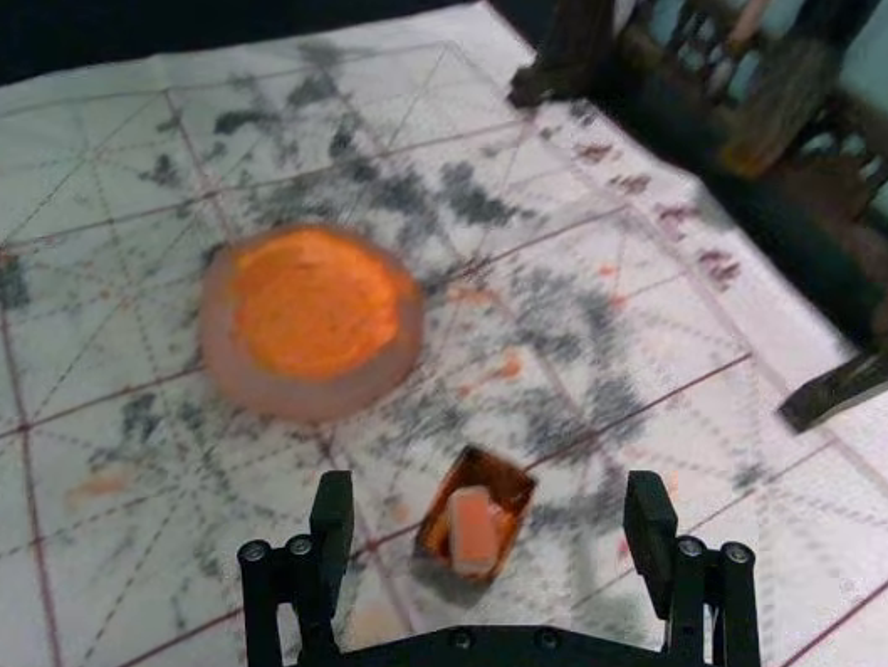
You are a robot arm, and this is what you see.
**Judging by the image, how wide do you think the orange-ended block @ (472, 526) is?**
12 mm

**How long is the orange-ended block @ (472, 526), measured along its longest visible side?**
22 mm

